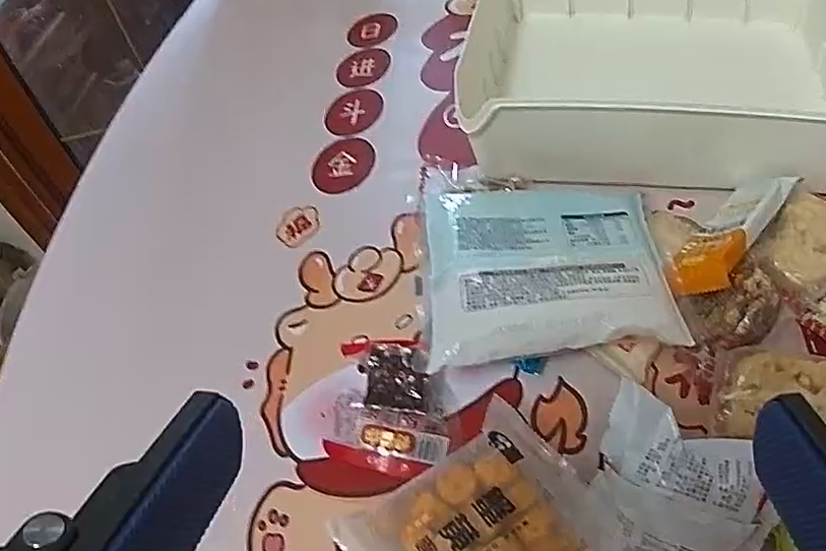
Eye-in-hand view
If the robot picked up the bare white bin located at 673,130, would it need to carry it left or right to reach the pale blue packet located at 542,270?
Left.
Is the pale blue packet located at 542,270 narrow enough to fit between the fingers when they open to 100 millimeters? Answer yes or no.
No.
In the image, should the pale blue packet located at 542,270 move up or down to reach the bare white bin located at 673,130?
Up.
